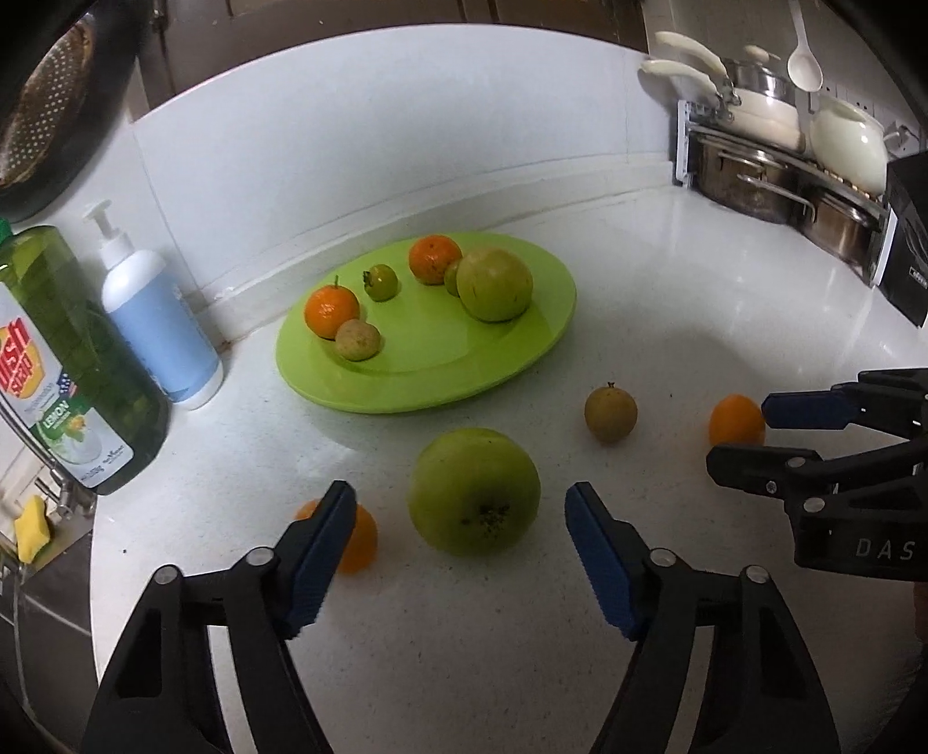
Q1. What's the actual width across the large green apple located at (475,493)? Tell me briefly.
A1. Just about 4.6 cm.

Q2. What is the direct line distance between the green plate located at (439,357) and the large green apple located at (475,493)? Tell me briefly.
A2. ~12.2 cm

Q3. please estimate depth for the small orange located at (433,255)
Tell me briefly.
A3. Around 26.2 cm.

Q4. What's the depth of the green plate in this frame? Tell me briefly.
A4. The depth is 22.1 cm.

